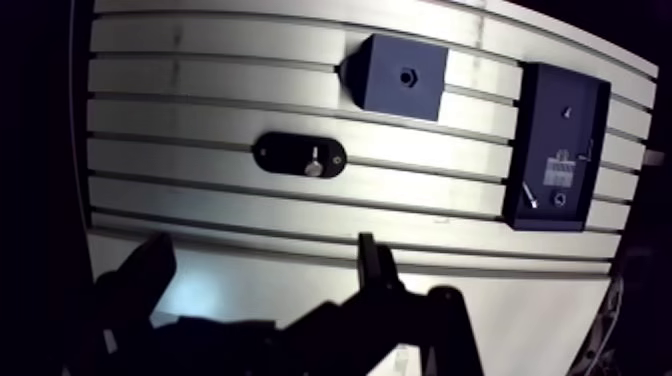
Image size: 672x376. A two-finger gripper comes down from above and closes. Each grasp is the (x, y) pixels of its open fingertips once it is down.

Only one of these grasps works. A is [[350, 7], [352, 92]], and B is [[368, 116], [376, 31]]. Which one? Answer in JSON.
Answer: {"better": "B", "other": "finger_hits_object"}

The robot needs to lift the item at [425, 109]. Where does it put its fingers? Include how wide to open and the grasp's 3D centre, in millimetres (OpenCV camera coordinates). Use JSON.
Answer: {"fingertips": [[383, 119], [395, 33]], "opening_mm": 90, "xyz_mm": [58, -123, 371]}

